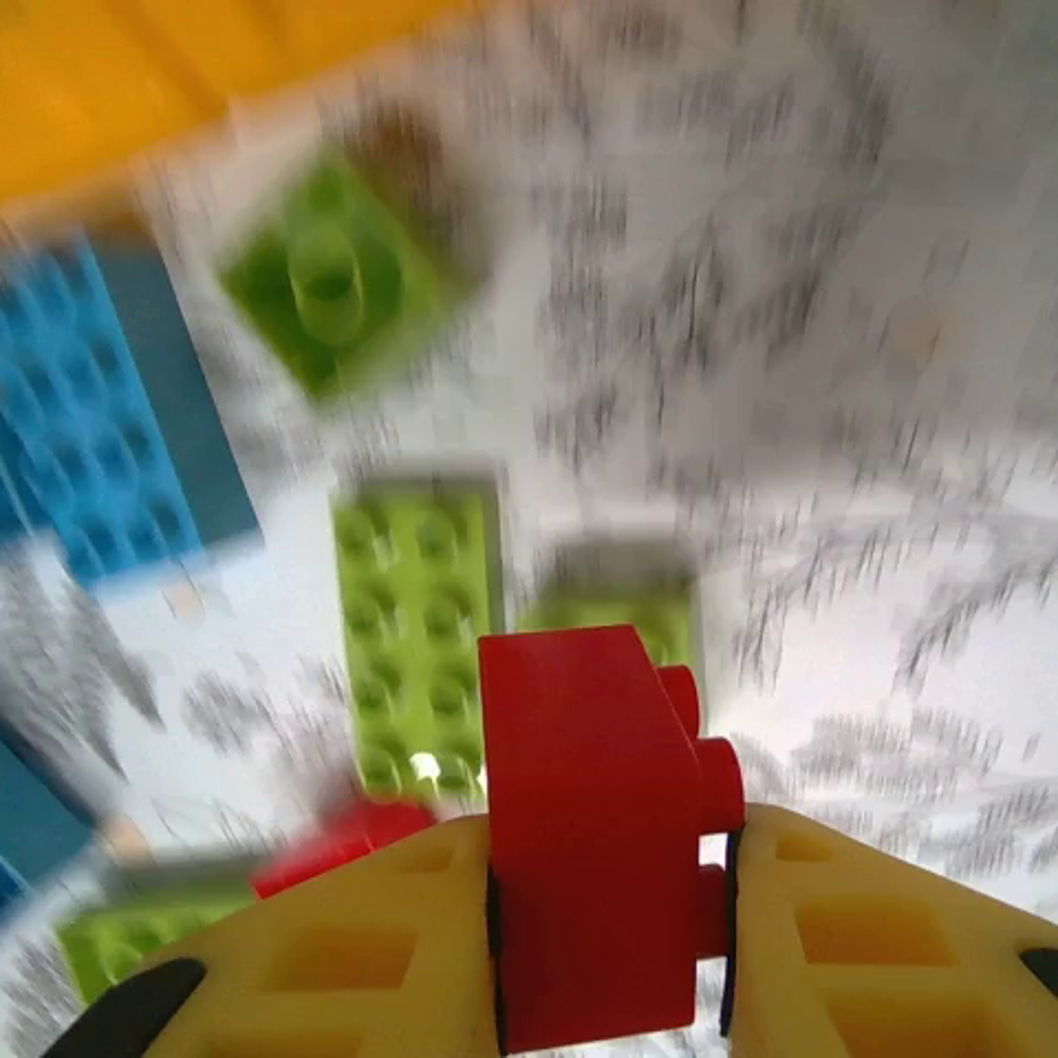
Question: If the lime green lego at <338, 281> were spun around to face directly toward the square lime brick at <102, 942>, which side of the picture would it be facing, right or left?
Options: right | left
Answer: left

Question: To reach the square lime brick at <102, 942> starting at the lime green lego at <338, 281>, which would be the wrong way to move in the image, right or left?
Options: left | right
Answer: right

